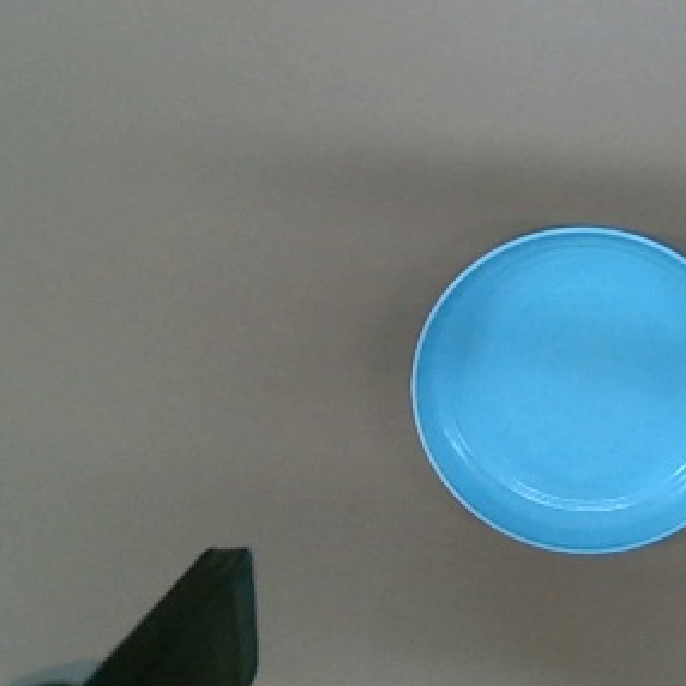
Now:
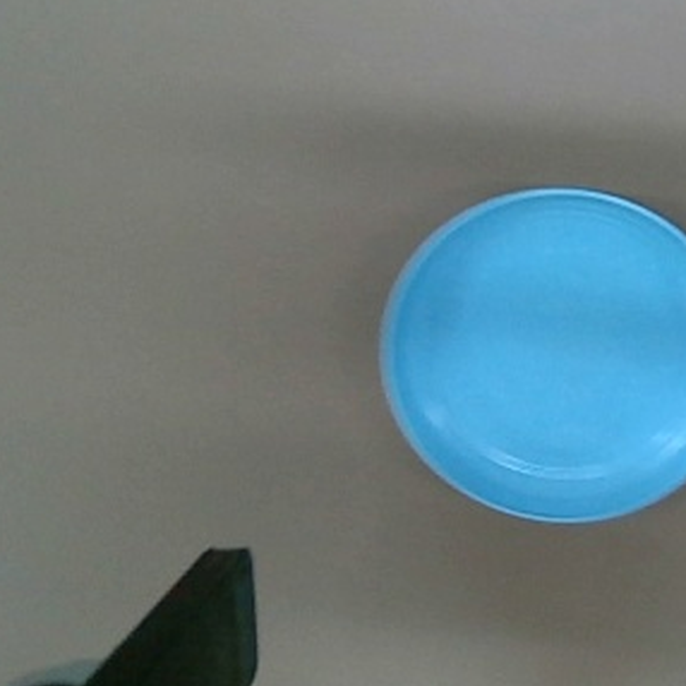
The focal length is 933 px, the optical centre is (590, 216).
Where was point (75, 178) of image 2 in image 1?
[118, 213]
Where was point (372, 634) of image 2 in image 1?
[393, 664]
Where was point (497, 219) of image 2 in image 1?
[523, 256]
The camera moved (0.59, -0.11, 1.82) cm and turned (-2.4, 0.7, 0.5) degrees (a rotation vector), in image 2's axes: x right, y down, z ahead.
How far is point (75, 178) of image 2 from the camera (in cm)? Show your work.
Match in image 1: (118, 213)
Lens distortion: small
With the camera's turn undone = (118, 213) rotated by (2.4, -0.7, -0.5) degrees = (103, 178)
Disparity in x = 103 − 75 = 28 px
Pixels from centre = 103 − 590 = -487 px
Depth = (focal length × move right − pixels from centre × move ahead) ÷ disparity = (933 × 0.59 − (-487) × 1.82) ÷ 28 = (550.47 − (-886.34)) ÷ 28 = 1436.81 ÷ 28 = 51.3 cm
